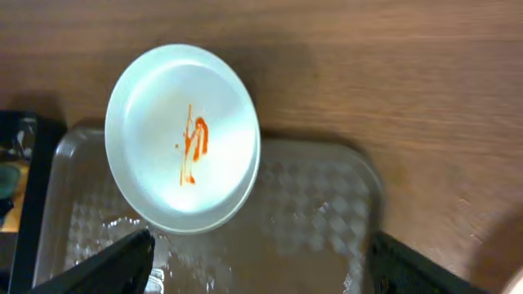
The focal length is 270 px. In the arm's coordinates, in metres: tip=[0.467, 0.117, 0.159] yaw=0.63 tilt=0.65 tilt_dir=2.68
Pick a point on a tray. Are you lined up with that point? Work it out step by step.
Tray: at (327, 212)
Where the gripper would land, going straight down: (317, 207)
Gap right in the image: about 0.009 m
Gap up in the image: about -0.005 m
Image right, in the arm's axes = (cos(yaw), sin(yaw)) = (cos(0.63), sin(0.63)) = (0.808, 0.589)
Image up, in the arm's axes = (-sin(yaw), cos(yaw)) = (-0.589, 0.808)
Move = gap right * image right + gap up * image up = 0.009 * (0.808, 0.589) + (-0.005) * (-0.589, 0.808) = (0.010, 0.001) m
Goal = tip + move = (0.467, 0.117) + (0.010, 0.001) = (0.477, 0.118) m
Distance to move = sqrt(0.010^2 + 0.001^2) = 0.010 m
Lined up (within 0.02 m)? 0.010 < 0.02, so yes
